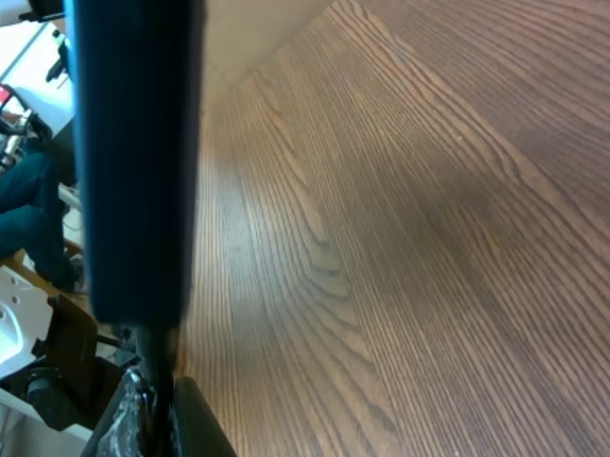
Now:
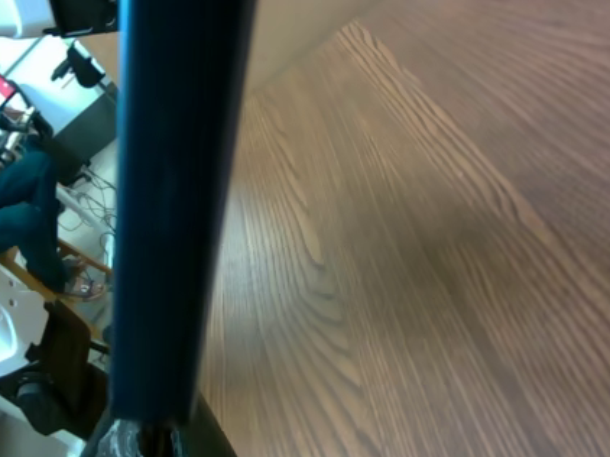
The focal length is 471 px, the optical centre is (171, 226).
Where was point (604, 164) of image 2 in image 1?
[606, 115]
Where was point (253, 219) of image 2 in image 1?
[254, 201]
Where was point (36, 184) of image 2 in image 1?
[38, 185]
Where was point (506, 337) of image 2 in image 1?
[515, 299]
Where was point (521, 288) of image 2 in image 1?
[527, 248]
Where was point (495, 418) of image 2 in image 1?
[508, 381]
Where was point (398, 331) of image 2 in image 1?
[405, 302]
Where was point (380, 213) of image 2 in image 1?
[381, 185]
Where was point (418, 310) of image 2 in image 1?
[424, 279]
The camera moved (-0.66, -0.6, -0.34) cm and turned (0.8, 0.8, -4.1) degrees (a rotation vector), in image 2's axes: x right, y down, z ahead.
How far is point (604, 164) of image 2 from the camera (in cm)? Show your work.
Same point in image 1: (606, 115)
Lens distortion: too large to triangulate
Estimated depth ≈ 32.6 cm
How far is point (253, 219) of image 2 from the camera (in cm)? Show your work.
Same point in image 1: (254, 201)
Lens distortion: small
With the camera's turn undone = (254, 201) rotated by (-0.8, -0.8, 4.1) degrees = (249, 213)
Shift in y = 213 − 219 = -6 px, too small to triangulate
Estimated depth ≈ 58.0 cm
